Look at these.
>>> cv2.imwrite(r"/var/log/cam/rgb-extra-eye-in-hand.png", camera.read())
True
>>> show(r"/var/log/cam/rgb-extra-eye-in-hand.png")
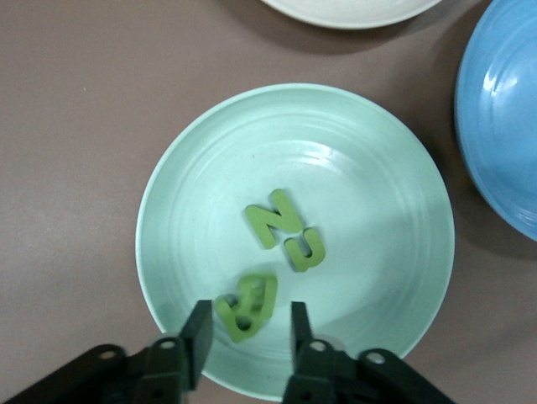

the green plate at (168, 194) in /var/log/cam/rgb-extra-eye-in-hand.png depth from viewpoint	0.200 m
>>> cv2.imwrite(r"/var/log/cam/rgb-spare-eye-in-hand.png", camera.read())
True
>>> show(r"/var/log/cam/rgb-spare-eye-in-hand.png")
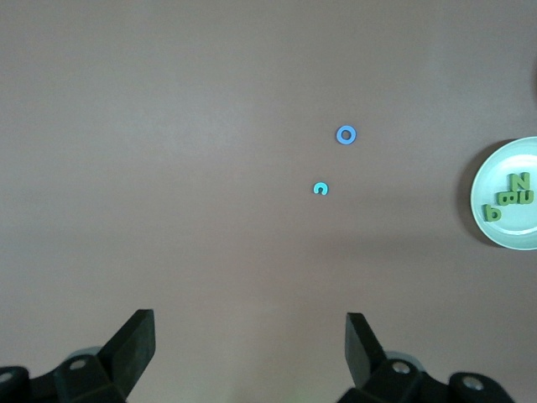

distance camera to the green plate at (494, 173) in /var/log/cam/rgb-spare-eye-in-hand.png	0.574 m
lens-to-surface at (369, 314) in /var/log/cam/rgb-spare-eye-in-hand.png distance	0.634 m
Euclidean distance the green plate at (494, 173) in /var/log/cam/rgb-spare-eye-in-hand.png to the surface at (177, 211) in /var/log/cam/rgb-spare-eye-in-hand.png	0.583 m
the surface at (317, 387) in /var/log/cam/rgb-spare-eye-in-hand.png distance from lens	0.665 m
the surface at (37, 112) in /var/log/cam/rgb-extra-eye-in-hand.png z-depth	0.211 m
